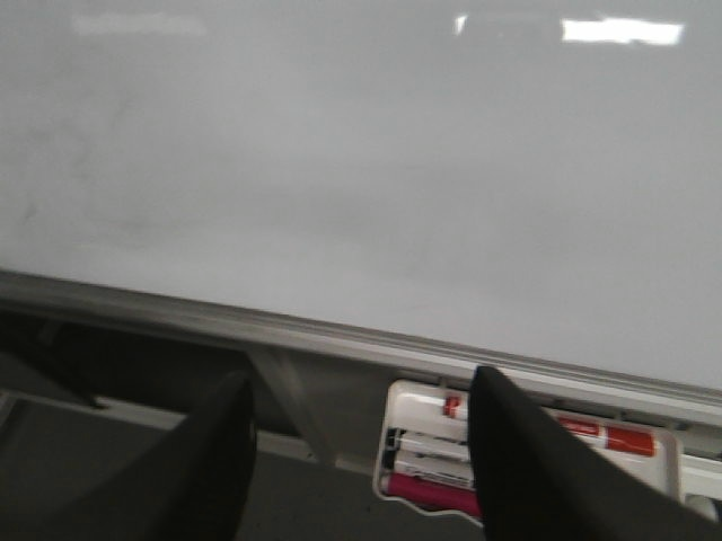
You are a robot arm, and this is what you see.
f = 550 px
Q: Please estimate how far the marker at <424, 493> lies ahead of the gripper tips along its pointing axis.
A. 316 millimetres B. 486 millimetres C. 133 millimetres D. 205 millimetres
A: D
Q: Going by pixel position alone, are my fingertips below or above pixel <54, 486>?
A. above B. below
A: A
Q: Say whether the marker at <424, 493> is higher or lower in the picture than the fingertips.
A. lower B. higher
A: A
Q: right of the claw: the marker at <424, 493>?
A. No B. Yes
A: B
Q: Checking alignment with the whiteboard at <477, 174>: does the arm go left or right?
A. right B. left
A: A
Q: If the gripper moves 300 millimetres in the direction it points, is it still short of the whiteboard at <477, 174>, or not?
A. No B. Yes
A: A
